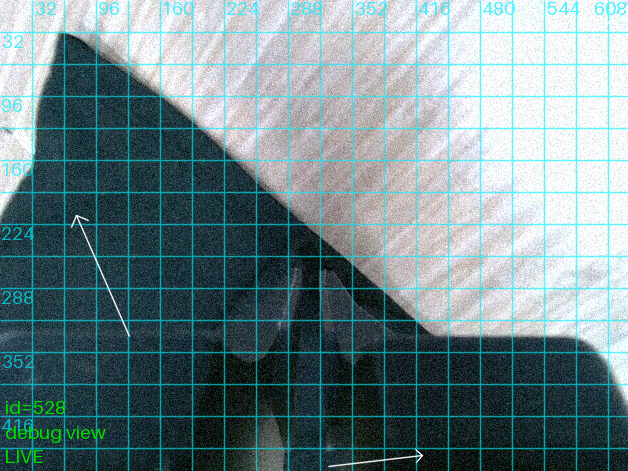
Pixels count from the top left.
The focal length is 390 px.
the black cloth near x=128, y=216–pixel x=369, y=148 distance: 13 cm
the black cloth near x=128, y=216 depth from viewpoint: 20 cm
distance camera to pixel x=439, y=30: 14 cm
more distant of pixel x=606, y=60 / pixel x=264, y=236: Pixel x=264, y=236
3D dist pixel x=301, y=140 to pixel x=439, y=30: 7 cm
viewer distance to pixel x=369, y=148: 17 cm
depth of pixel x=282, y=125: 17 cm
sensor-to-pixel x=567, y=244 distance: 16 cm
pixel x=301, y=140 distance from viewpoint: 17 cm
